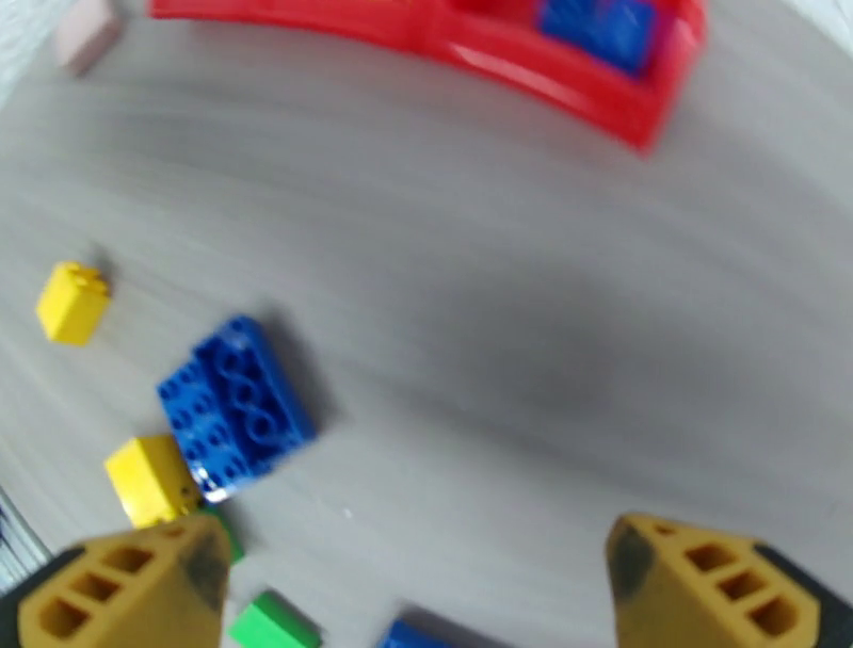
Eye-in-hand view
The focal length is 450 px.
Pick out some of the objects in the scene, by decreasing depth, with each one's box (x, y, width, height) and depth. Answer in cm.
1. yellow toy brick: [36, 261, 75, 84]; 19.1 cm
2. blue toy brick: [540, 0, 55, 49]; 18.6 cm
3. blue toy brick: [158, 315, 158, 188]; 18.3 cm
4. blue toy brick: [592, 0, 65, 76]; 18.2 cm
5. yellow toy brick: [104, 434, 98, 95]; 16.8 cm
6. green toy brick: [228, 592, 94, 56]; 16.8 cm
7. red plastic tray: [149, 0, 558, 151]; 16.5 cm

